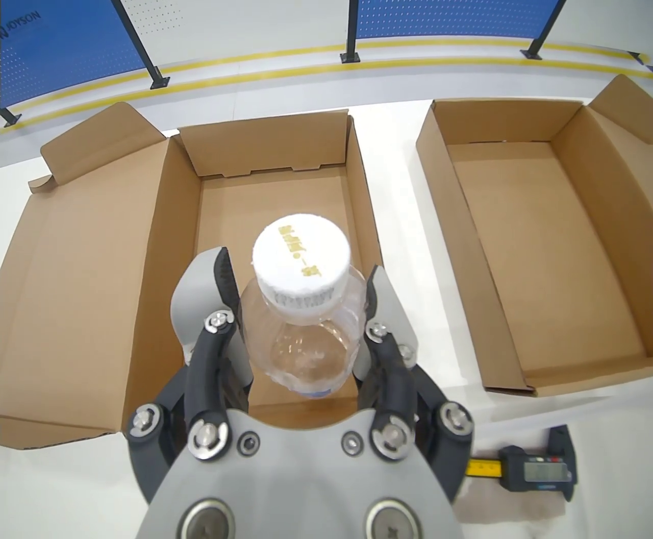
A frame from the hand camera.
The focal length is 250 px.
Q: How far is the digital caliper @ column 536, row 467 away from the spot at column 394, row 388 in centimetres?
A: 24.4 cm
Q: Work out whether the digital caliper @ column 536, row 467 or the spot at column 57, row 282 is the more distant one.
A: the spot at column 57, row 282
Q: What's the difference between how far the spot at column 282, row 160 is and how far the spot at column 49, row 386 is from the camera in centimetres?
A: 11.4 cm
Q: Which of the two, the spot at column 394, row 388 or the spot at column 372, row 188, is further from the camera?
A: the spot at column 372, row 188
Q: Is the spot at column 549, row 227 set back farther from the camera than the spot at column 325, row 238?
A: yes
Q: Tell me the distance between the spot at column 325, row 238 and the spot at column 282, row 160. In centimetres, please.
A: 26.6 cm
